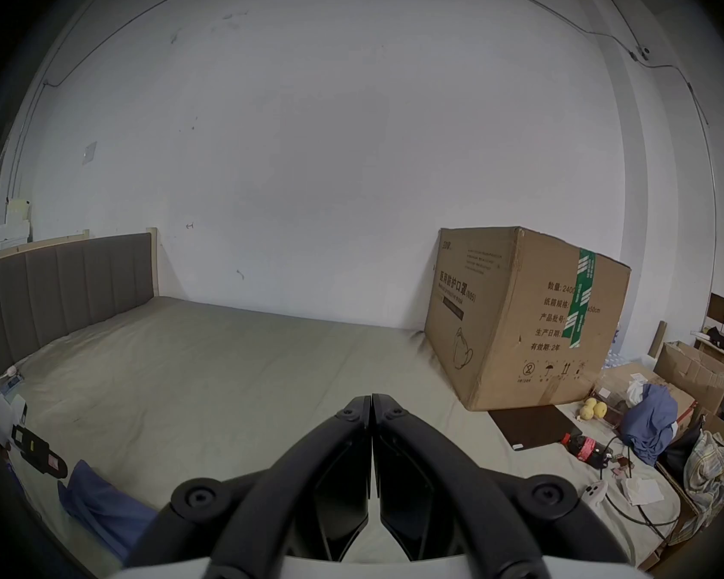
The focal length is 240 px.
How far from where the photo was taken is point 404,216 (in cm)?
104.3

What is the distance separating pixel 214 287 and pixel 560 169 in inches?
77.84

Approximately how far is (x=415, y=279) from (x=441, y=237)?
0.230 m

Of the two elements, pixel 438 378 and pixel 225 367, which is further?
pixel 438 378

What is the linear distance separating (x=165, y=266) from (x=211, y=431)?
114.2 cm

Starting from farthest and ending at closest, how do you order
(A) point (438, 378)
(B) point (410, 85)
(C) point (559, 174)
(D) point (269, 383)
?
(C) point (559, 174)
(B) point (410, 85)
(A) point (438, 378)
(D) point (269, 383)

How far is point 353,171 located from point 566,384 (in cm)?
116.2

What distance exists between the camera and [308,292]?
1.127 meters

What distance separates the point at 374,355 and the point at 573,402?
0.752 m

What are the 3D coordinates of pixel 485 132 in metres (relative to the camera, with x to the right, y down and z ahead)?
(0.593, -0.774, 0.929)

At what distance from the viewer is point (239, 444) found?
38.4 cm

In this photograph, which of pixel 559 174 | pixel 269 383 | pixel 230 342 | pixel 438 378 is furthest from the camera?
pixel 559 174

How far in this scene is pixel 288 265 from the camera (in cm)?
109.9

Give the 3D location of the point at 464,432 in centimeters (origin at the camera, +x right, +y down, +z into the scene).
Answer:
(24.4, 34.6, 48.8)

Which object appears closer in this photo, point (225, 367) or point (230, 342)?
point (225, 367)

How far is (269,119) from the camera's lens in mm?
940

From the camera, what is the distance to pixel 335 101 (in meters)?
0.921

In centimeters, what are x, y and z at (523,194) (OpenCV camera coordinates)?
(80.7, -48.8, 99.4)

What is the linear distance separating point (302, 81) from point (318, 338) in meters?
1.212

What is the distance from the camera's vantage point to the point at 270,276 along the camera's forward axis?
1.112m

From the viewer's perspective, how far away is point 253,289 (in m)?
1.127

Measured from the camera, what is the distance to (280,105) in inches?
36.34
